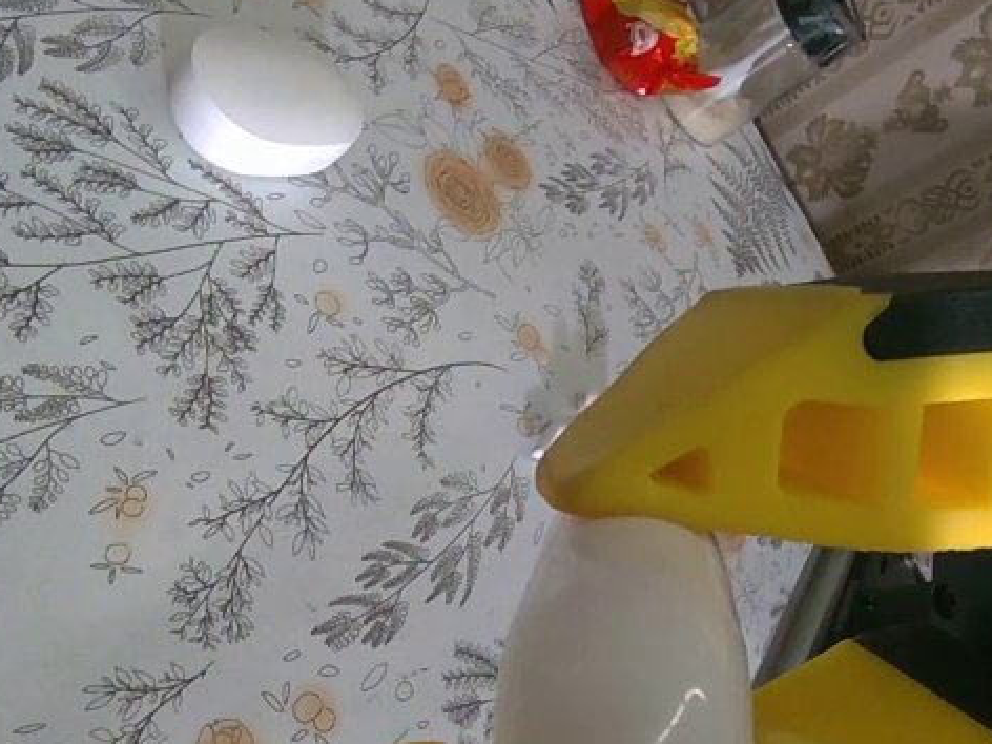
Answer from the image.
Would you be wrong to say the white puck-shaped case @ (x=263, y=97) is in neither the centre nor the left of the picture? yes
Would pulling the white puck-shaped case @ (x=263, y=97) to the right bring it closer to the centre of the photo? yes
